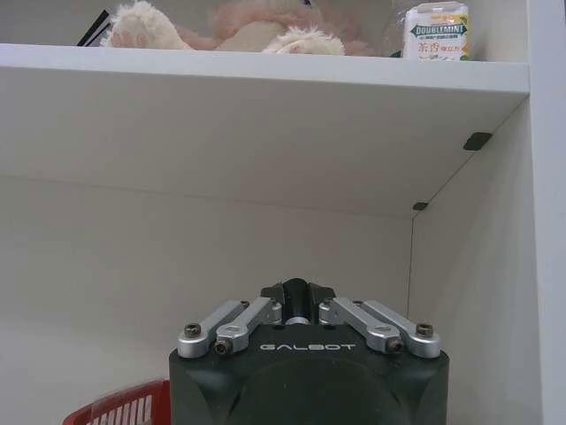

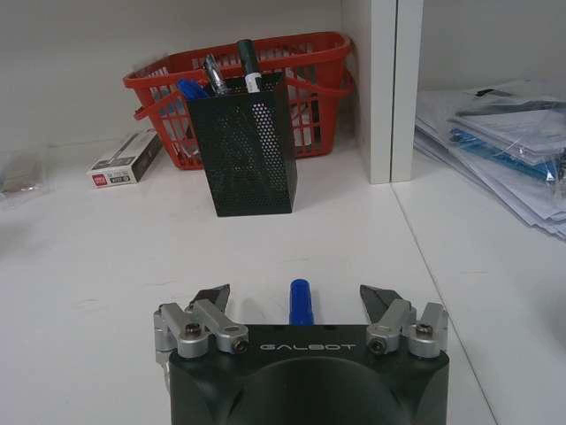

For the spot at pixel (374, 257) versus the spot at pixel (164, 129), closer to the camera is the spot at pixel (374, 257).
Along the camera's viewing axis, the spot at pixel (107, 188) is 40.9 centimetres out.
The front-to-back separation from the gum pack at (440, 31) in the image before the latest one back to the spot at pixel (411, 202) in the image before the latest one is 10.4 centimetres.
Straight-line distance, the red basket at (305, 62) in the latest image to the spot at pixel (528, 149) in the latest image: 20.3 centimetres.
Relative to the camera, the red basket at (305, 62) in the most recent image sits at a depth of 32.3 centimetres.
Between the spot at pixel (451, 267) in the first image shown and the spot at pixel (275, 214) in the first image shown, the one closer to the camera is the spot at pixel (451, 267) in the first image shown.
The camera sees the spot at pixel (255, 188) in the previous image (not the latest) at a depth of 35.8 centimetres.
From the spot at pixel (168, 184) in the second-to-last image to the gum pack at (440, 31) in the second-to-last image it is 29.9 centimetres.
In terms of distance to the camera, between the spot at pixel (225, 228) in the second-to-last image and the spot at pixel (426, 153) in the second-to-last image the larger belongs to the spot at pixel (225, 228) in the second-to-last image.
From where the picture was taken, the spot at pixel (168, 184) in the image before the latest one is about 39.4 centimetres away.
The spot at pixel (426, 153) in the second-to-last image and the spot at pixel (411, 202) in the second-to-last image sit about 10.2 centimetres from each other.
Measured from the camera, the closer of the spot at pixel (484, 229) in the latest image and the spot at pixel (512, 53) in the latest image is the spot at pixel (484, 229) in the latest image.
